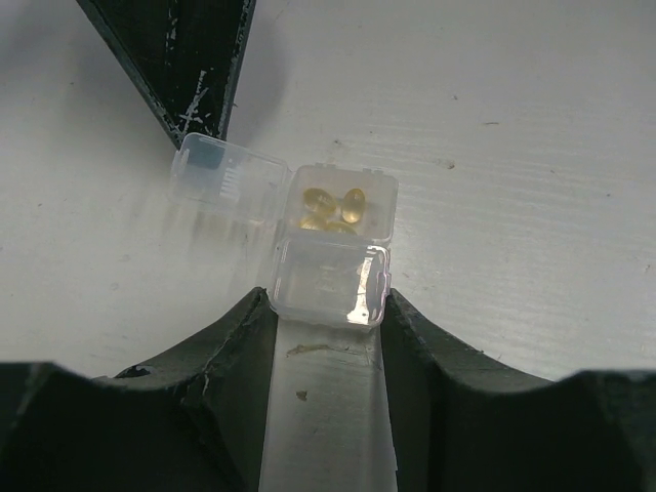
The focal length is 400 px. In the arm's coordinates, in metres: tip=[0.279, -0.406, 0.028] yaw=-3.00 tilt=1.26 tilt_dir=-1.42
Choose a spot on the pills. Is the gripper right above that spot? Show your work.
Pills: pixel (333, 208)
Where the gripper would land: (328, 298)
Offset right in the picture ≈ 0.001 m
Offset up in the picture ≈ 0.038 m
Picture right, in the arm's axes = (cos(yaw), sin(yaw)) = (cos(-3.00), sin(-3.00)) = (-0.990, -0.141)
Picture up, in the arm's axes = (-sin(yaw), cos(yaw)) = (0.141, -0.990)
Move = offset right × picture right + offset up × picture up = 0.001 × (-0.990, -0.141) + 0.038 × (0.141, -0.990) = (0.004, -0.038) m
Goal = tip + move = (0.279, -0.406) + (0.004, -0.038) = (0.283, -0.444) m
Length of the move = √(0.004² + (-0.038)²) = 0.038 m
Lined up (within 0.02 m)? 0.038 ≥ 0.02, so no
